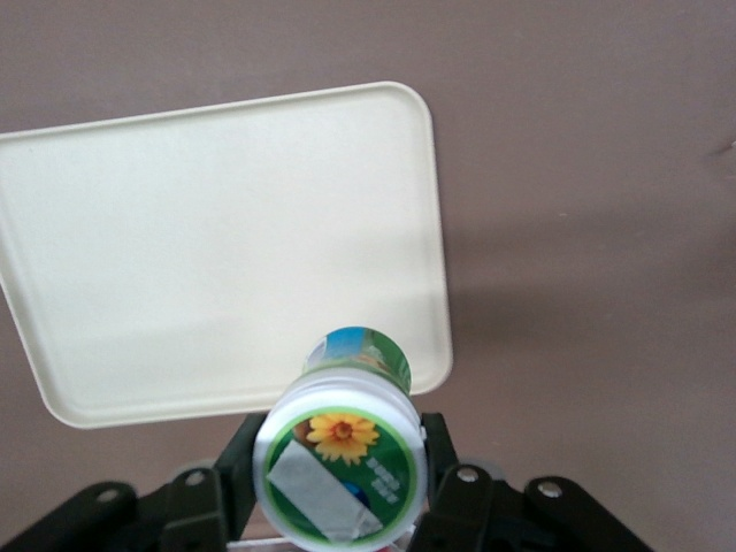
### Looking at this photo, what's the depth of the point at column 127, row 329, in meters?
0.400

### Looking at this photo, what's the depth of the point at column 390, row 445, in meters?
0.131

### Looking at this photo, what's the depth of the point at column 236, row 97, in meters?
0.350

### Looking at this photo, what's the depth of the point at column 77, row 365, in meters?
0.410

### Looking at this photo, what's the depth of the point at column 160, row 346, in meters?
0.405

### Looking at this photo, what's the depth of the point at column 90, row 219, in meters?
0.374

